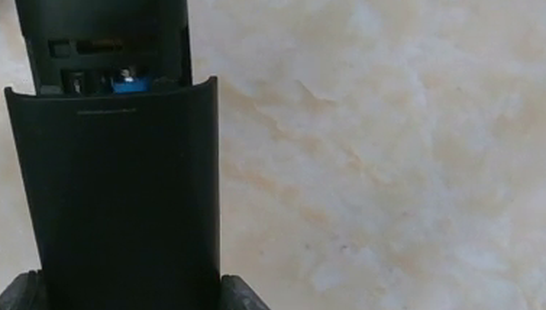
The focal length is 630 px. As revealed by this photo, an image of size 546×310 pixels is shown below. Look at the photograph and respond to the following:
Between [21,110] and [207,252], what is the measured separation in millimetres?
51

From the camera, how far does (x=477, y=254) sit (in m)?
0.368

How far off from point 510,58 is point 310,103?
0.115 metres

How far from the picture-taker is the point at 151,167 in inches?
4.90

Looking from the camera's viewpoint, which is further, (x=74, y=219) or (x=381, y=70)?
(x=381, y=70)

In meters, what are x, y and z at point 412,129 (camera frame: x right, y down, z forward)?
(0.076, -0.013, 0.377)

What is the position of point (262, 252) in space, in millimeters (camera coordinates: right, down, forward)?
(-7, 56, 358)

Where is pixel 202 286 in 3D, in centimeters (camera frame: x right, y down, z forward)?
(-1.6, 3.0, 14.0)

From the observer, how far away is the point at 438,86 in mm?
382

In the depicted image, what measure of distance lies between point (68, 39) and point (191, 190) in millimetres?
42

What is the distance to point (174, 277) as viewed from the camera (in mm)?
136

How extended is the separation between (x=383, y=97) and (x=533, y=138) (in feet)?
0.278

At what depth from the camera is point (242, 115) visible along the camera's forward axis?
37.0 cm

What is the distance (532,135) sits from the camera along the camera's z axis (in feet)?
1.253

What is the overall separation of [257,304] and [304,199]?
0.248 meters

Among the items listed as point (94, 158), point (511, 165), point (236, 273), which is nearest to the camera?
point (94, 158)

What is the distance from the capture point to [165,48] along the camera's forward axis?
0.446ft

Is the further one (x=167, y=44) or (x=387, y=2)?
(x=387, y=2)

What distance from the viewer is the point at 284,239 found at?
36.0 centimetres

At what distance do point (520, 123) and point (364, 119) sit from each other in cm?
8.6

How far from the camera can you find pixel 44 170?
121 mm

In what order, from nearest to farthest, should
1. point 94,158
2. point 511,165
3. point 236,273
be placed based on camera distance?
point 94,158 < point 236,273 < point 511,165
